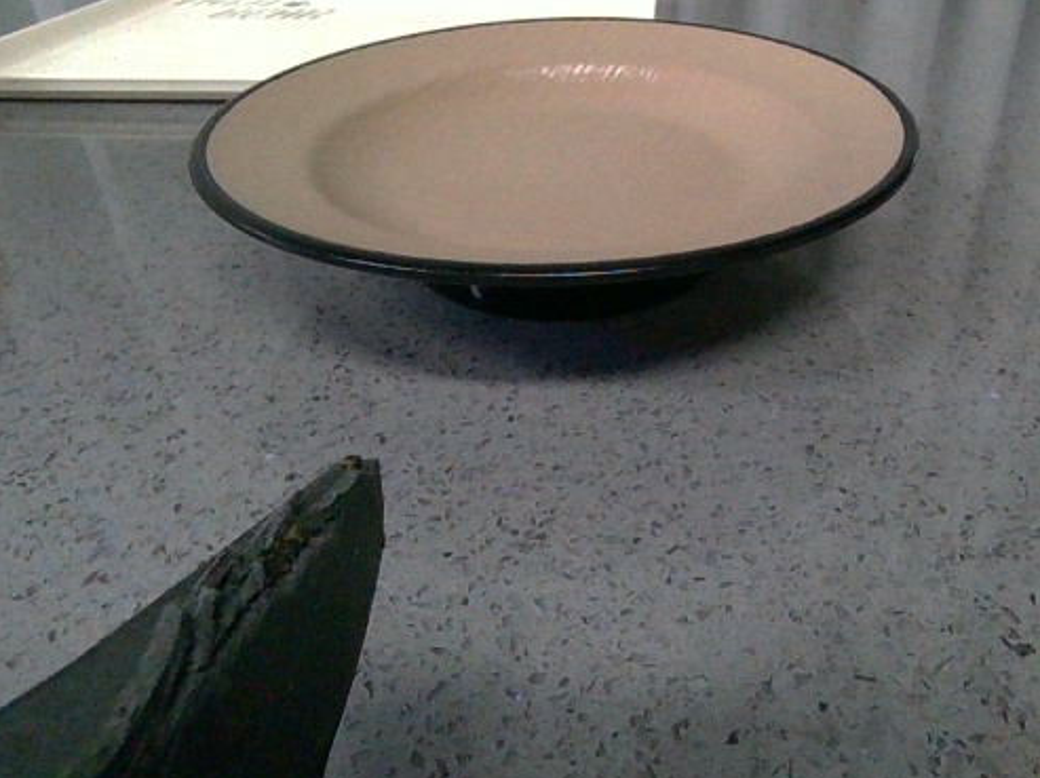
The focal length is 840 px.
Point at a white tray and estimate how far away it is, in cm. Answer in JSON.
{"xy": [195, 36], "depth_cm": 54.1}
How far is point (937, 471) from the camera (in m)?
0.197
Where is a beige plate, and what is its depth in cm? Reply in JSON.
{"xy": [517, 152], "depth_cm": 32.2}
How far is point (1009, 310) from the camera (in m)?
0.259
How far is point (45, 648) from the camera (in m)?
0.156
